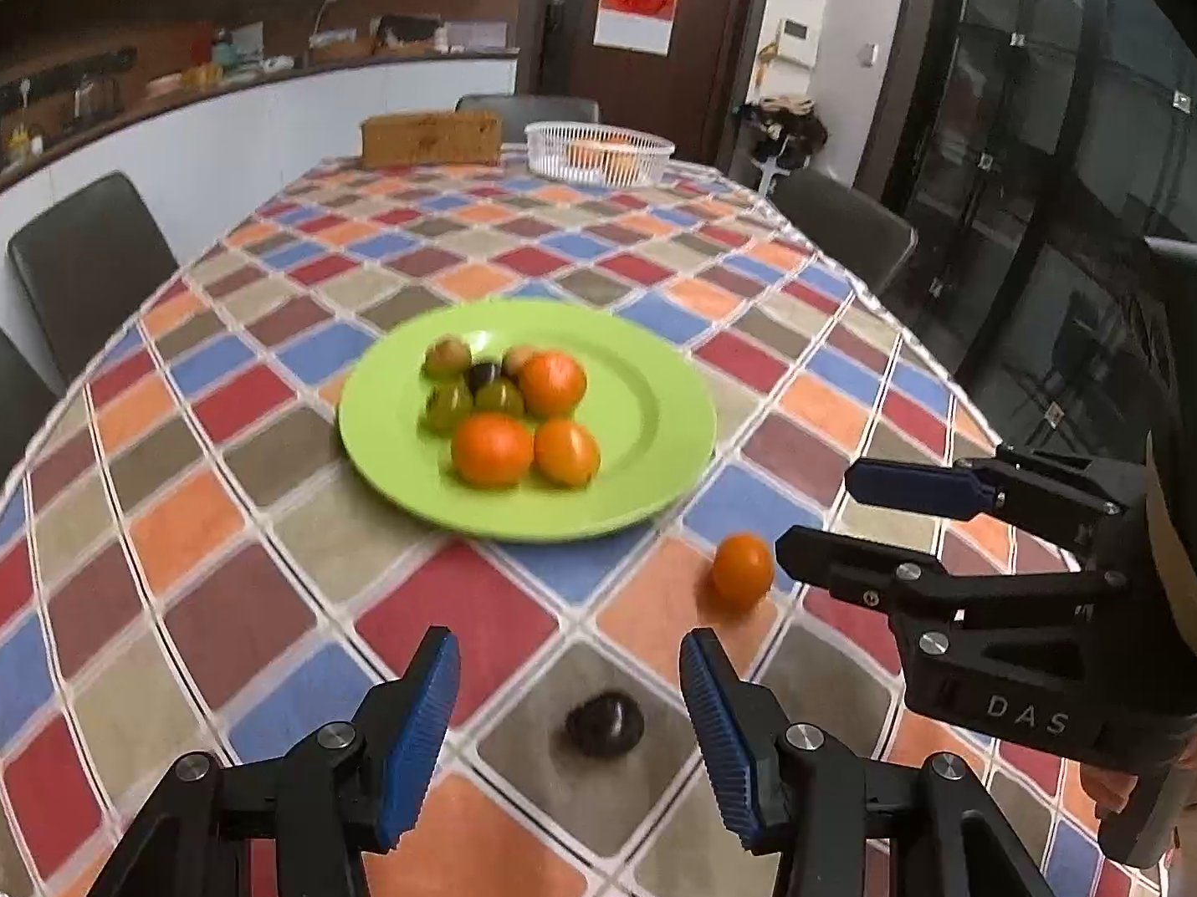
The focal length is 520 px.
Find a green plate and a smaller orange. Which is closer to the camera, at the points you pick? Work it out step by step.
Green plate: at (647, 409), depth: about 31.1 cm
Smaller orange: at (744, 568), depth: about 21.7 cm
Compare the depths: 21.7 < 31.1
Closer: smaller orange
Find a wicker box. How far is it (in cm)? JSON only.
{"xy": [461, 134], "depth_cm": 71.4}
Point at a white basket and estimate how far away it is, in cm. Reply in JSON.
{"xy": [577, 153], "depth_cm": 66.4}
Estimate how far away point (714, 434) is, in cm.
28.3
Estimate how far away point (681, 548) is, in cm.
25.4
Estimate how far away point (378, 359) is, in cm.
30.2
